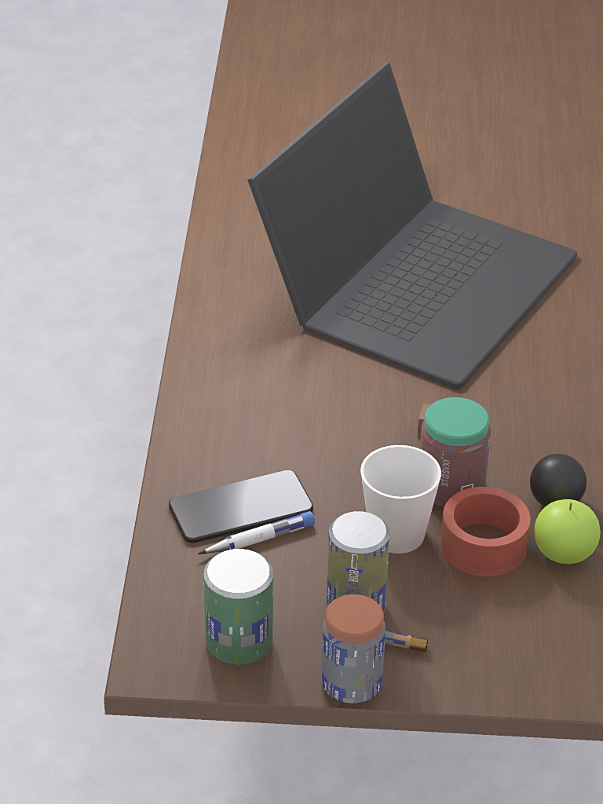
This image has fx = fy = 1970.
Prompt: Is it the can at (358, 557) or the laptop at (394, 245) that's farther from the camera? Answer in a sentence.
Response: Between the can at (358, 557) and the laptop at (394, 245), the greater distance from the camera belongs to the laptop.

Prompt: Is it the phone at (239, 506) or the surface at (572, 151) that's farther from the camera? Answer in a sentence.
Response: Between the phone at (239, 506) and the surface at (572, 151), the greater distance from the camera belongs to the surface at (572, 151).

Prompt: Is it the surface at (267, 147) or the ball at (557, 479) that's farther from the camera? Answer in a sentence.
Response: Between the surface at (267, 147) and the ball at (557, 479), the greater distance from the camera belongs to the surface at (267, 147).

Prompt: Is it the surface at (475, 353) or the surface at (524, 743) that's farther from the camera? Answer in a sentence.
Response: Between the surface at (475, 353) and the surface at (524, 743), the greater distance from the camera belongs to the surface at (524, 743).

